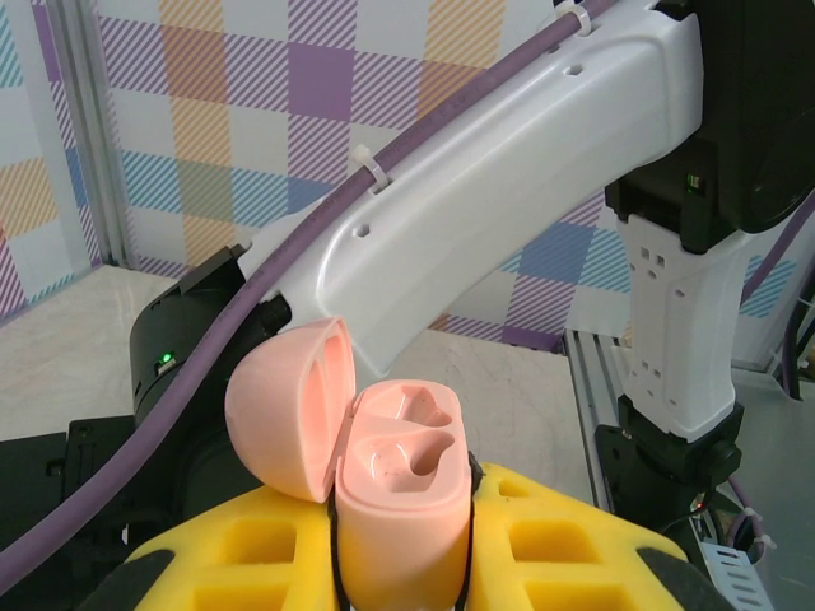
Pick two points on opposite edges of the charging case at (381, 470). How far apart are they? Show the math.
Physical size ≈ 4.7 cm
Opposite edges: (277, 336), (463, 575)
Size in the image = √((463 − 277)² + (575 − 336)²) = 303 px
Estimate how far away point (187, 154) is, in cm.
74.0
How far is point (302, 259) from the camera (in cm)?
16.4
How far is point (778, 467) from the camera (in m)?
0.553
